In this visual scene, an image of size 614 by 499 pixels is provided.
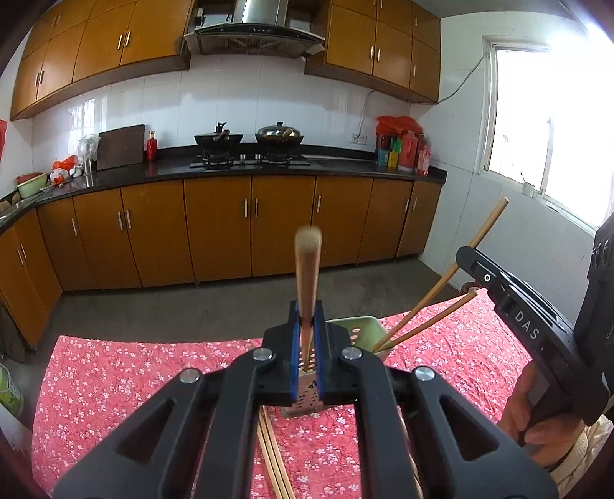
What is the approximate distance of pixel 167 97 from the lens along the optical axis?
122.1cm

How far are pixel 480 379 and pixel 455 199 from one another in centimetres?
171.2

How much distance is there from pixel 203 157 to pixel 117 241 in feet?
2.503

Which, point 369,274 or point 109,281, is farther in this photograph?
point 369,274

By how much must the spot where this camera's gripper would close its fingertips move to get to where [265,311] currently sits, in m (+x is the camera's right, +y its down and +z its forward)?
(-0.243, 0.326, 1.235)

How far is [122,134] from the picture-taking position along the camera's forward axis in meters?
1.169

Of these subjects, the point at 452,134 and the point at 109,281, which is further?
the point at 452,134

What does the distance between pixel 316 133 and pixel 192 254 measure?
132.2 cm

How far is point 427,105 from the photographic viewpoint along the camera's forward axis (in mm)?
1673

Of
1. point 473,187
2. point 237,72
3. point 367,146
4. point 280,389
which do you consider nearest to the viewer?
point 280,389

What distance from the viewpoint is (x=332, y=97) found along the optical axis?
5.379 ft

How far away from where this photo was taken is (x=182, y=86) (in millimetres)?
1229

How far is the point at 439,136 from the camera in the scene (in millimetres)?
1648

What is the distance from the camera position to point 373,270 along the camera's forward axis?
188.4 cm

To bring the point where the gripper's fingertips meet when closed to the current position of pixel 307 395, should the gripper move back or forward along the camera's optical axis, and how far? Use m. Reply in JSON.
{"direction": "forward", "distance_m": 0.126}

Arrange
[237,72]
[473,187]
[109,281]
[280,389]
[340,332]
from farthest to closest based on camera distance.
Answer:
1. [473,187]
2. [237,72]
3. [109,281]
4. [340,332]
5. [280,389]

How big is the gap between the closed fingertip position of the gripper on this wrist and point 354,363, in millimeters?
61

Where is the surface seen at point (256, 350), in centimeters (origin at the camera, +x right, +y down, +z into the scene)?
(-1.8, 3.6, 7.8)

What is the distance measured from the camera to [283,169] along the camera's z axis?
1266 mm

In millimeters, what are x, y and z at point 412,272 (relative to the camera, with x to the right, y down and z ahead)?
(920, 187, 1897)

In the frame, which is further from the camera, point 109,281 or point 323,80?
point 323,80

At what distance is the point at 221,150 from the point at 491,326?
155.2cm

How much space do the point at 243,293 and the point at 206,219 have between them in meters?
0.531

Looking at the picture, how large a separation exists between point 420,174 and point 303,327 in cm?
196.5

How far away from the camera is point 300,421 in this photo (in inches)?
11.08

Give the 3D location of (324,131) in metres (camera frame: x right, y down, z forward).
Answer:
(0.151, -0.986, 1.767)

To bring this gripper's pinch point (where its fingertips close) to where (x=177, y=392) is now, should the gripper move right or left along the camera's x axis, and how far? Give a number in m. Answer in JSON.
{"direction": "left", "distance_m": 0.039}
